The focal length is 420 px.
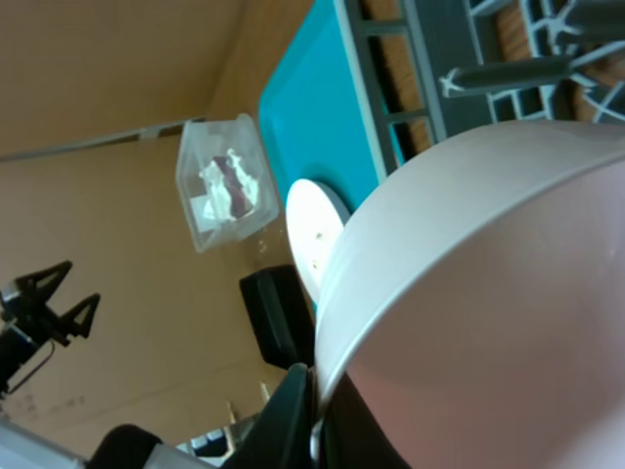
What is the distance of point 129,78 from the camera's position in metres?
0.787

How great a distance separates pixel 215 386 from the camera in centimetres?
119.7

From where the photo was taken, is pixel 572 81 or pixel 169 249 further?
pixel 169 249

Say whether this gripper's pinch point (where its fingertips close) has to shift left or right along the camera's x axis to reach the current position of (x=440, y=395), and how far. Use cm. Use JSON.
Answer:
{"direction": "right", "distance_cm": 4.5}

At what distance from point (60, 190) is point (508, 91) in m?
1.201

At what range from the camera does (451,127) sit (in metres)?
0.237

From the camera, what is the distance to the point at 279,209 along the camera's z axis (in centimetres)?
70.2

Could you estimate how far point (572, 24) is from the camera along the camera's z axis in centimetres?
13.2

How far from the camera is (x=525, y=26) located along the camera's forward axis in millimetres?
237

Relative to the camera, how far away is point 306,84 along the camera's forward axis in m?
0.501

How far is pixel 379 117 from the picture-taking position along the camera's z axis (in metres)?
0.224

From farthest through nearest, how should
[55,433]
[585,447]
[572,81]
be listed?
[55,433], [572,81], [585,447]

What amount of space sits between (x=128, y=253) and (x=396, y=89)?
3.324 feet

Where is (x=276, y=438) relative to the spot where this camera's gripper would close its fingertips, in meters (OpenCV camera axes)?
(-0.006, -0.004, -0.033)

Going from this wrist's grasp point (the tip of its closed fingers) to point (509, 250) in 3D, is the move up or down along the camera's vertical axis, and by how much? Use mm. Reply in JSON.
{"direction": "up", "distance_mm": 29}

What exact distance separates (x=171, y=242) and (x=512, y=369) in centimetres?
115.8

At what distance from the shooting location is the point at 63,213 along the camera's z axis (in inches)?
44.49

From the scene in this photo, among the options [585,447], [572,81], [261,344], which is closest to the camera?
[585,447]

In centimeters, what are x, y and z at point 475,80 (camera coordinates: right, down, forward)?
(7.0, -6.6, 18.0)

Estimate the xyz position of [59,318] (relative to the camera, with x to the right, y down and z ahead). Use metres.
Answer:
(-0.420, 0.139, 0.698)

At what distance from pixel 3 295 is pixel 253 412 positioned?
76.7 cm

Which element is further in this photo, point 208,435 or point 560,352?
point 208,435

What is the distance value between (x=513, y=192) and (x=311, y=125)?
0.469 meters

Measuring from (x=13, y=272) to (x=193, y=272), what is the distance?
1.459ft

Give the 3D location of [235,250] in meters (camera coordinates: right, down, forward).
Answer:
(-0.197, 0.041, 1.078)

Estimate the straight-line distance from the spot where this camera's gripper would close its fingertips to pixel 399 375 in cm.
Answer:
5.8

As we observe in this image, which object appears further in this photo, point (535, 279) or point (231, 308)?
point (231, 308)
